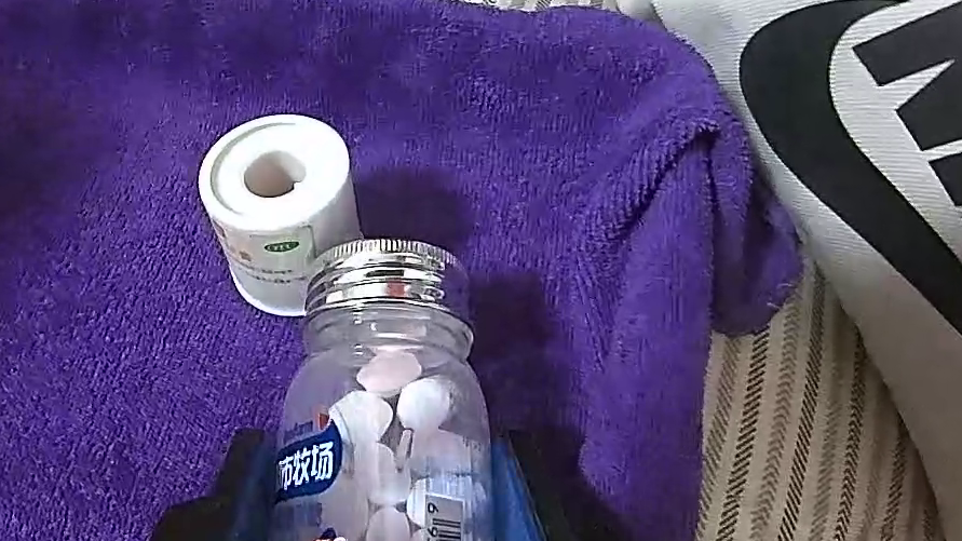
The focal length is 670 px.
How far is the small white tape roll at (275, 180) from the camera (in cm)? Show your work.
Real size ≈ 2.6 cm
Edges: (219, 240), (352, 187)
Apparent size = √((352 − 219)² + (240 − 187)²) = 143 px
Distance = focal length × real size ÷ apparent size = 670 × 2.6 ÷ 143 = 12.2 cm
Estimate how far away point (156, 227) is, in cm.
15.1
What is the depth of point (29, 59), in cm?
16.5
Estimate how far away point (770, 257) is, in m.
0.14
